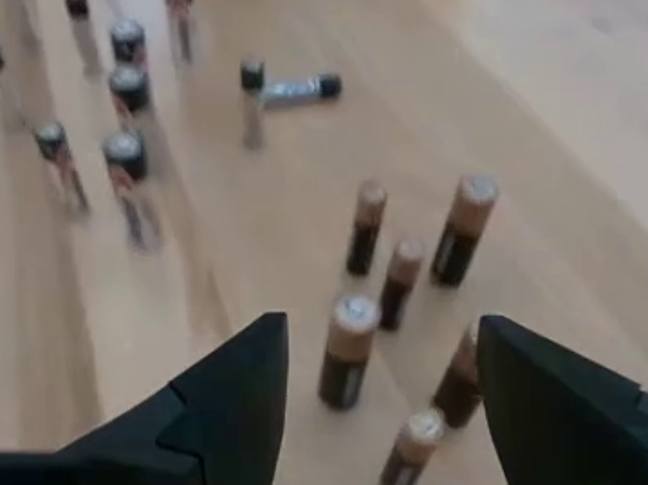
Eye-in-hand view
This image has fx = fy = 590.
Prompt: Do you think pixel column 157, row 329 or pixel column 522, row 183 is closer to the camera?
Response: Pixel column 157, row 329.

Prompt: Distance of pixel column 71, row 251 from the lens in cm?
Response: About 22.9 centimetres.

Prompt: is pixel column 242, row 175 further away than 54 centimetres from cam
True or false?
Response: False.

Prompt: Between pixel column 157, row 291 and pixel column 71, row 251, what's the distance in cm?
Response: About 4.0 centimetres.

Prompt: distance pixel column 522, row 183 and pixel column 506, row 440
I need it in cm.
Response: About 20.4 centimetres.

Prompt: Give me the direct distance from pixel column 322, row 148 to pixel column 157, row 329. I need it in cm.
Response: About 11.9 centimetres.

Prompt: Is pixel column 322, row 148 nearer to the camera than pixel column 157, row 291, or the other way round?
Response: Pixel column 157, row 291.

